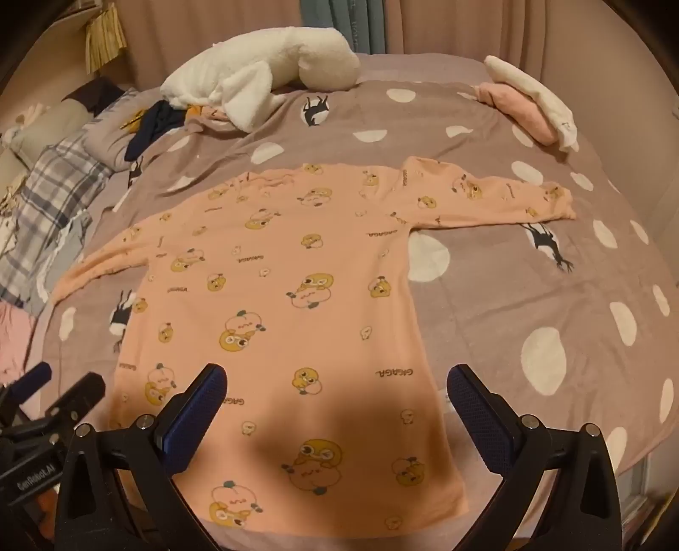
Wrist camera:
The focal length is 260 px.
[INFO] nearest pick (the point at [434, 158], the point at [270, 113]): point at [434, 158]
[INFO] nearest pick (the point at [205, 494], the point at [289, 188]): point at [205, 494]
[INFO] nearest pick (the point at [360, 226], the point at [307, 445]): point at [307, 445]
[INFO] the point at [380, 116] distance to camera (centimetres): 44.5
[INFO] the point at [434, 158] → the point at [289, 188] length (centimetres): 24.3
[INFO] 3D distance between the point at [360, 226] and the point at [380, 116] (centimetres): 32.4
